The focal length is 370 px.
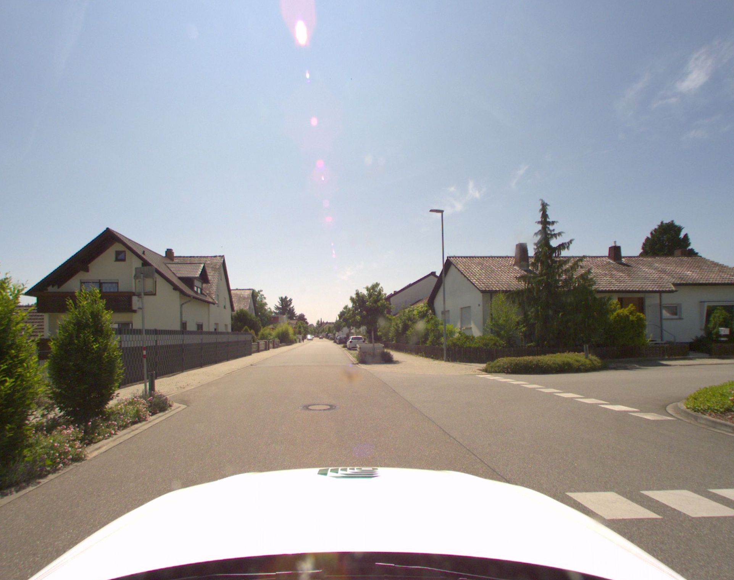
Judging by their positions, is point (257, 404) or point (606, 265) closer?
point (257, 404)

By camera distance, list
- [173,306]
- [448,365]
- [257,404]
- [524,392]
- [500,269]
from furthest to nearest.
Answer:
[500,269], [173,306], [448,365], [524,392], [257,404]

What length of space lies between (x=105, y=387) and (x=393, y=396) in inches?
242

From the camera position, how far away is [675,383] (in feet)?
37.7

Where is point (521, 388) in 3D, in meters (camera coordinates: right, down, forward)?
(4.31, 2.76, 10.50)

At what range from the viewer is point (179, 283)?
83.9ft

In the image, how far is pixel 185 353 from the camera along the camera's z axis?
1612cm

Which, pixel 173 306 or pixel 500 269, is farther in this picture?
pixel 500 269

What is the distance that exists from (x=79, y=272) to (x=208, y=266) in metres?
11.9

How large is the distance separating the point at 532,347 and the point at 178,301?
69.5 feet

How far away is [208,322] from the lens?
30.2 metres

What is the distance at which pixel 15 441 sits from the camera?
3818mm

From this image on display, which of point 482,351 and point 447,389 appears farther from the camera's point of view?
point 482,351

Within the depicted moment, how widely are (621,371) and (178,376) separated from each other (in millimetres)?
18336

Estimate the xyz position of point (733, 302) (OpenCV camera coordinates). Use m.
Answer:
(22.77, 0.93, 24.78)

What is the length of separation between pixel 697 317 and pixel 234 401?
28894mm

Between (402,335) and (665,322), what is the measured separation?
17832 mm

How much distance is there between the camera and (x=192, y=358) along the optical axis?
17.1 meters

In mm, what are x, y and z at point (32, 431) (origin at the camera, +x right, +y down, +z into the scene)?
(-4204, 1738, 4216)

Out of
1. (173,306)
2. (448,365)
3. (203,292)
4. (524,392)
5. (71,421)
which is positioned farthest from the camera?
(203,292)

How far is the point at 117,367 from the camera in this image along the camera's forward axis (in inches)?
250

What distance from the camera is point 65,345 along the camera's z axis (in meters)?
5.90

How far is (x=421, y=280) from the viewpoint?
2086 inches
